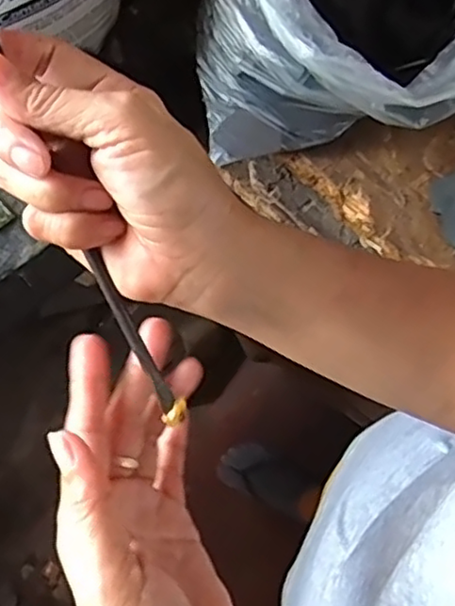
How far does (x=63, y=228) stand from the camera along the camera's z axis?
9.72 inches

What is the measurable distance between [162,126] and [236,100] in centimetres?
27.5

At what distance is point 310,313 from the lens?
0.914ft

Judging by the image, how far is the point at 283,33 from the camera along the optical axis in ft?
1.265

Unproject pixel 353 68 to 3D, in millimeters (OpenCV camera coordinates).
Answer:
(79, -149, 392)

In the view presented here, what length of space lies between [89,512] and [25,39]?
0.616 ft

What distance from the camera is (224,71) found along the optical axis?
48.2cm

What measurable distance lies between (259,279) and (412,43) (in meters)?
0.306

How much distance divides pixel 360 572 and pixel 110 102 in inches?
10.60

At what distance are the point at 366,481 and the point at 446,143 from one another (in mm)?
288

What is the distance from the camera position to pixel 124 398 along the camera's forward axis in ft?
1.005

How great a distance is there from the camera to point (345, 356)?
29.8cm

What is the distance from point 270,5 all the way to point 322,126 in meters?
0.138

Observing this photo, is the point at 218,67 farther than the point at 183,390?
Yes

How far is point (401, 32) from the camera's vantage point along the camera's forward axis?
472 millimetres

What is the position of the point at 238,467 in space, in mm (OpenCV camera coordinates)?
(21, 315, 1308)

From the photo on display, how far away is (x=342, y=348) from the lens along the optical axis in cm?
29.4

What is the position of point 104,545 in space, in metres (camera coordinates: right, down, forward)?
(-0.046, 0.088, 0.247)

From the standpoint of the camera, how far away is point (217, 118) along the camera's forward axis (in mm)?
505
